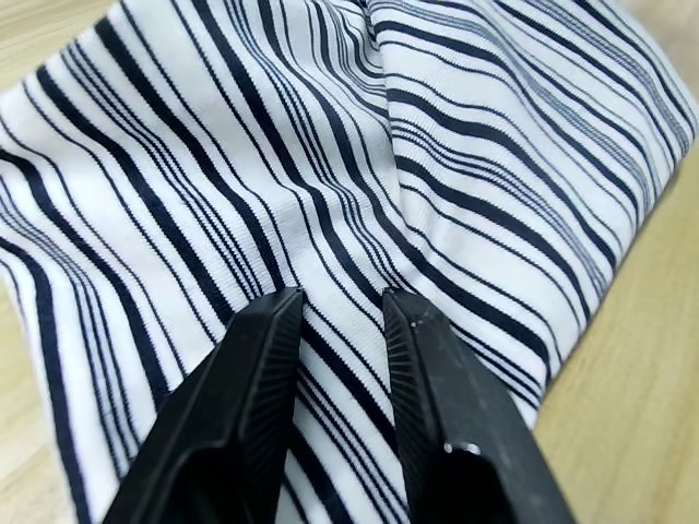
How far is it from point [6, 98] over to the striped cloth at pixel [273, 141]? 0.072 m.
How far is it from point [155, 23] over to point [611, 310]? 0.171 m.
How far is it from point [578, 183] over to point [671, 214]? 0.062 m.
How far is it from point [488, 74] over to point [541, 139]? 0.032 m.
Work out whether point [578, 183] or point [155, 23] is the more distant one. Point [578, 183].
Check if point [6, 98] is closer to camera than point [488, 74]. Answer yes or no. Yes.
Going by depth from the camera, is point [671, 214] the nearer one relative to the striped cloth at pixel [273, 141]? Answer yes or no. No.
How far away does point [611, 310] sit from the point where this was shot? 0.119 m.
